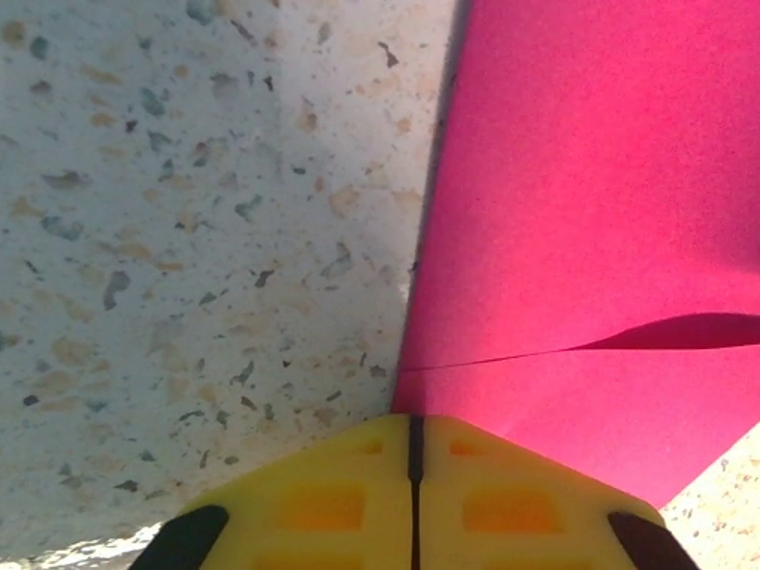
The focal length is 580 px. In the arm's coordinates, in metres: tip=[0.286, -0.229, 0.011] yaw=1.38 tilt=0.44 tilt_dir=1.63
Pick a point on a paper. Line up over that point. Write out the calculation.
Paper: at (650, 173)
Spot straight below the gripper: (412, 438)
Error right in the picture ≈ 0.041 m
Error up in the picture ≈ 0.041 m
Picture right, in the arm's axes = (cos(yaw), sin(yaw)) = (cos(1.38), sin(1.38)) = (0.190, 0.982)
Picture up, in the arm's axes = (-sin(yaw), cos(yaw)) = (-0.982, 0.190)
Move = error right × picture right + error up × picture up = 0.041 × (0.190, 0.982) + 0.041 × (-0.982, 0.190) = (-0.032, 0.048) m
New position = tip + move = (0.286, -0.229) + (-0.032, 0.048) = (0.254, -0.181) m
Distance to move = √((-0.032)² + 0.048²) = 0.058 m
Lined up before moving (within 0.02 m)? 0.058 ≥ 0.02, so no
